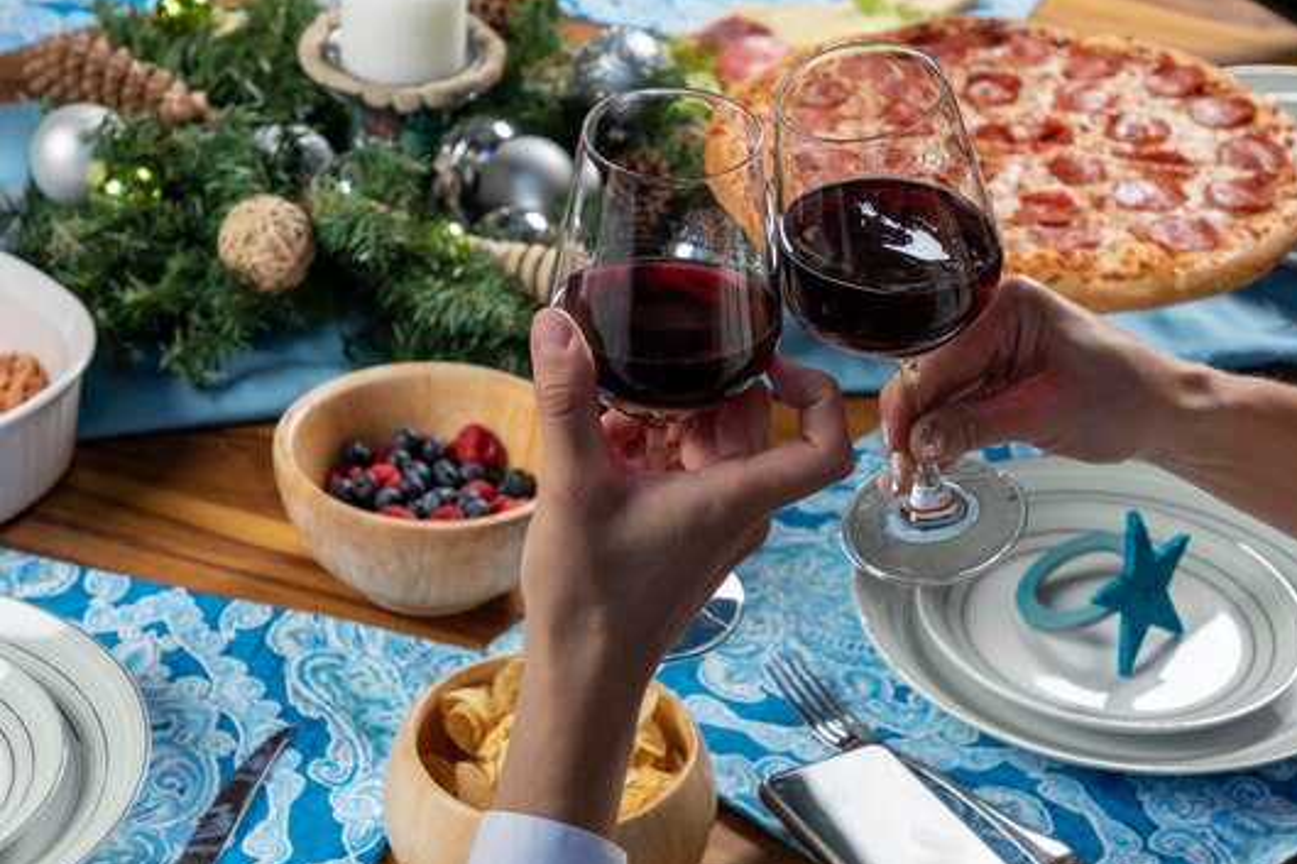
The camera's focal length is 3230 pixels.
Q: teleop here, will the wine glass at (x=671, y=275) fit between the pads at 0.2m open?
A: Yes
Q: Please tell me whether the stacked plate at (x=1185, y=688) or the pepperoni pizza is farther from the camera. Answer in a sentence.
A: Of the stacked plate at (x=1185, y=688) and the pepperoni pizza, the one farther from the camera is the pepperoni pizza.
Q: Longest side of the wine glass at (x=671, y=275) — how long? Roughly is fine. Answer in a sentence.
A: Taking its longest dimension, the wine glass at (x=671, y=275) measures about 0.2m.
